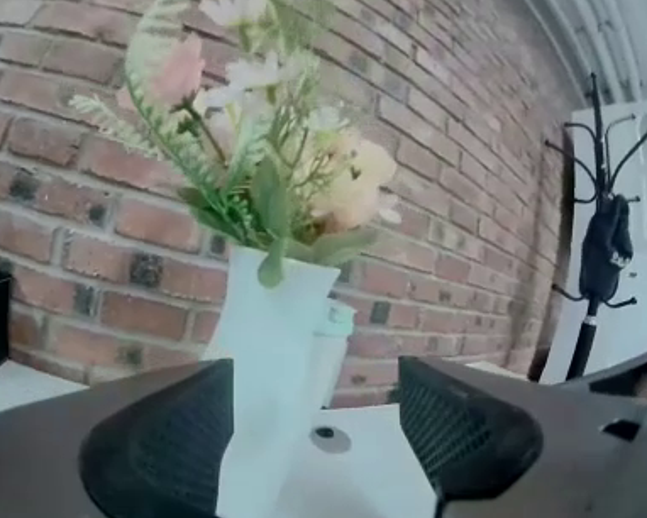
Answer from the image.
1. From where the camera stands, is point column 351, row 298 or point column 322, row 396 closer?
point column 322, row 396
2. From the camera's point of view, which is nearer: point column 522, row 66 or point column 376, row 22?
point column 376, row 22
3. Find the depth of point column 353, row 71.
36.6 cm
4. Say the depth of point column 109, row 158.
23.4 cm
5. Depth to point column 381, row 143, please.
40.7 cm
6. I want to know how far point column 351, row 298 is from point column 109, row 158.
39.7 cm
